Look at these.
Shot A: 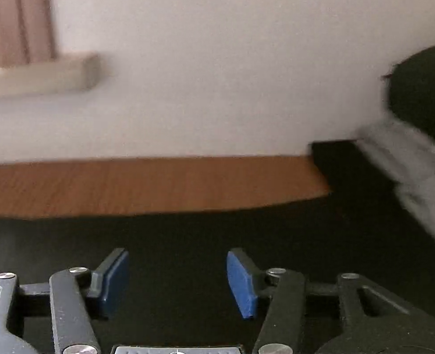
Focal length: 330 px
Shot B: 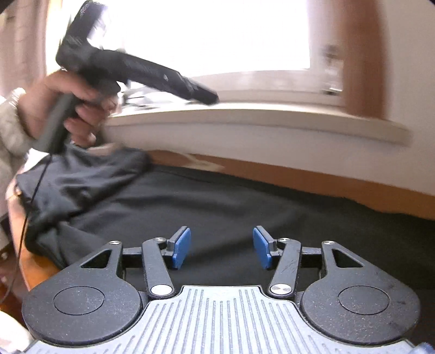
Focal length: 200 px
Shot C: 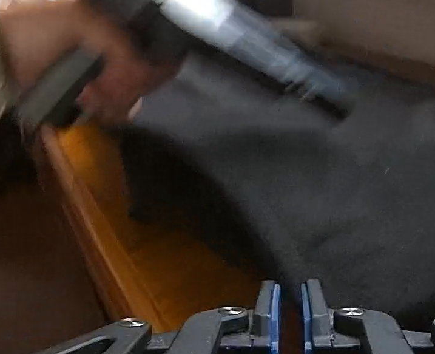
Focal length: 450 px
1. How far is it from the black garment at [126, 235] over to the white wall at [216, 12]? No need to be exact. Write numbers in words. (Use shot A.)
Twenty-one centimetres
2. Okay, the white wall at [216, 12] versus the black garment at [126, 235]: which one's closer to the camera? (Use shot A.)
The black garment
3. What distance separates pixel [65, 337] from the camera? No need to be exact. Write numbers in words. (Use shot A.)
Six centimetres
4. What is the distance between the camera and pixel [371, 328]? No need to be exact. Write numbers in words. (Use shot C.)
Eight centimetres
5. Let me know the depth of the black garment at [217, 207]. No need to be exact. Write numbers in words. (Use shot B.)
Twenty-nine centimetres
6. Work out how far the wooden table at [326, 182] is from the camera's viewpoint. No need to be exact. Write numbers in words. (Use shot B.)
Thirty-two centimetres
